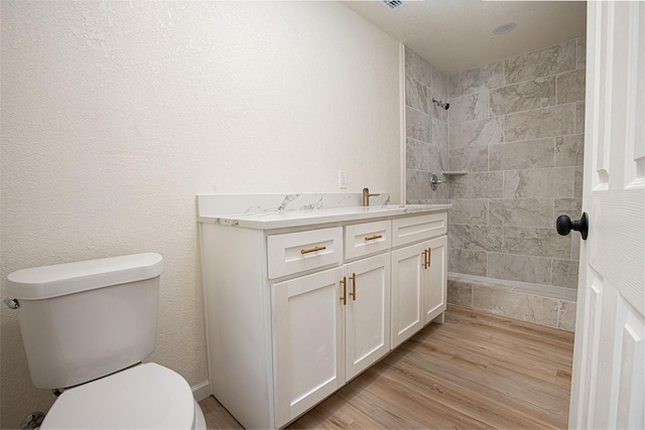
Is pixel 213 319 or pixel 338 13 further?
pixel 338 13

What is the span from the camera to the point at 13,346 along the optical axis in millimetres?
1013

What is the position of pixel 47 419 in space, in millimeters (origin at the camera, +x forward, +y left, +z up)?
(748, 685, -510)

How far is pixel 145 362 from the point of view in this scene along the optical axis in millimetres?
1294

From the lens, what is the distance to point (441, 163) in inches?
124

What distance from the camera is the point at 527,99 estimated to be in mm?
2727

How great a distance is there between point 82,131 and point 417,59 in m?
2.66

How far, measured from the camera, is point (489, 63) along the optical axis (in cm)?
291

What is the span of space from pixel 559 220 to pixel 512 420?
3.58 feet

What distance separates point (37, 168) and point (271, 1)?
4.47 ft

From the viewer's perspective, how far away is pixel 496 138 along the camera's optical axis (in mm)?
2918

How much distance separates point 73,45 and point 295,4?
1178 mm

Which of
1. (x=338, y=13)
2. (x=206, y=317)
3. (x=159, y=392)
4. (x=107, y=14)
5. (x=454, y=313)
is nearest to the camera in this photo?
(x=159, y=392)

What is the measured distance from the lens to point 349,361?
55.1 inches

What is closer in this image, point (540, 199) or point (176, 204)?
point (176, 204)

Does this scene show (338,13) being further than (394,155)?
No

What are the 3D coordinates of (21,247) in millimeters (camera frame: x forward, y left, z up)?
(1008, 1012, -108)

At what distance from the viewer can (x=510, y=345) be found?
194 centimetres

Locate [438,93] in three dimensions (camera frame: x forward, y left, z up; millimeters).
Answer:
(3039, -1180, 1236)

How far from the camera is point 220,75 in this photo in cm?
145

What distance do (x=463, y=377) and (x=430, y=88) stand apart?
2.50m

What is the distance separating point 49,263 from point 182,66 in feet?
3.09

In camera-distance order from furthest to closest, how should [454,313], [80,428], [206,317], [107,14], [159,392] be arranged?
1. [454,313]
2. [206,317]
3. [107,14]
4. [159,392]
5. [80,428]
